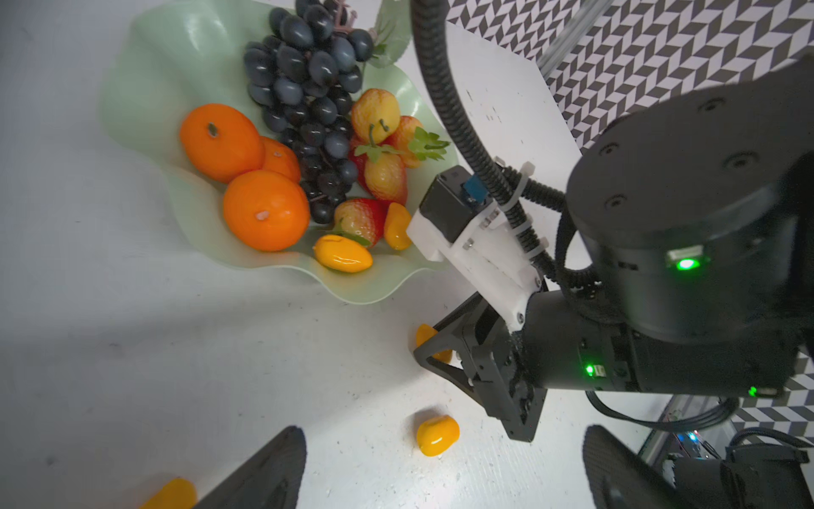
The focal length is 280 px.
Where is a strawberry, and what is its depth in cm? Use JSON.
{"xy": [386, 175], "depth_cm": 22.6}
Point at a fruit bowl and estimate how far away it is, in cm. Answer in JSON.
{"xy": [176, 69], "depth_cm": 17.1}
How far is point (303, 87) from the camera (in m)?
0.197
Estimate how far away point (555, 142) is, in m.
0.565
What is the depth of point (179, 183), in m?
0.140
